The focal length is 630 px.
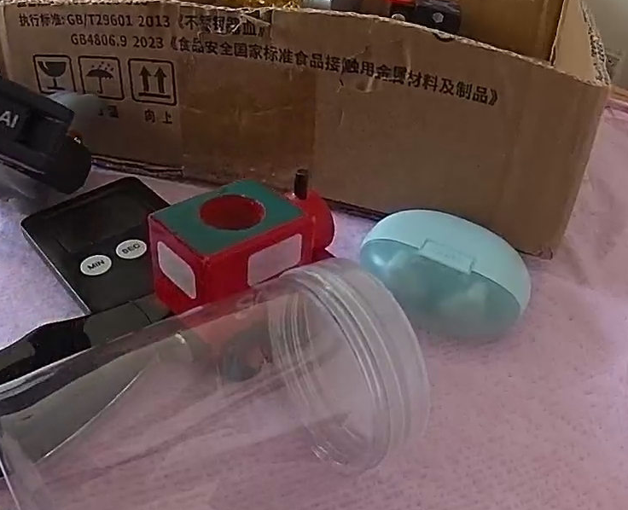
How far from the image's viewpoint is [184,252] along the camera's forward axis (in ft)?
0.51

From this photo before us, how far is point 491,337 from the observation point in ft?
0.66

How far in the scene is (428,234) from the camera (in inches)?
8.42

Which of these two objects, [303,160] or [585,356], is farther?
[303,160]

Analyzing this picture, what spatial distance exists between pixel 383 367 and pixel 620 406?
0.344 ft

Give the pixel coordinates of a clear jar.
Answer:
(208, 411)

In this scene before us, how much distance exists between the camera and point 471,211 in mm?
231

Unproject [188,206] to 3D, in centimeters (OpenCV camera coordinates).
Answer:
(-3.3, -1.3, 16.8)

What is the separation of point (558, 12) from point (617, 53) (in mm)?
996

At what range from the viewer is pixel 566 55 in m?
0.33

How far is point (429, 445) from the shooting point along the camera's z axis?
17.1 cm

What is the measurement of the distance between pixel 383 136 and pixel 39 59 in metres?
0.15

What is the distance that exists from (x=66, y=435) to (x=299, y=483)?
6.5cm

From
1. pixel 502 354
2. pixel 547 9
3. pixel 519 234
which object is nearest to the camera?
pixel 502 354

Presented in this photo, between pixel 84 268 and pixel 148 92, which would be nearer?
pixel 84 268

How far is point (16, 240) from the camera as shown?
229 mm

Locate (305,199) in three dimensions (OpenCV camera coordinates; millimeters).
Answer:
(-2, -16, 184)

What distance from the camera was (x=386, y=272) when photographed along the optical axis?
0.21 meters

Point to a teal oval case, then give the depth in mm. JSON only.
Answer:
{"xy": [446, 270], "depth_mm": 202}

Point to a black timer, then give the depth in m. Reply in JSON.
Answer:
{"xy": [97, 231], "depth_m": 0.222}
